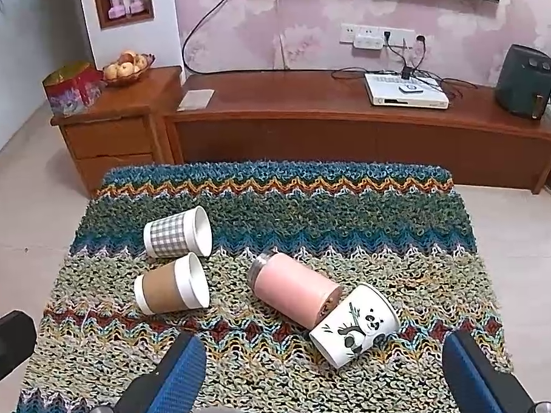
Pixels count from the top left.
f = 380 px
A ruler laid along the panda cup would read about 9.2 centimeters.
From the image, the width of the panda cup is estimated at 5.9 centimeters.
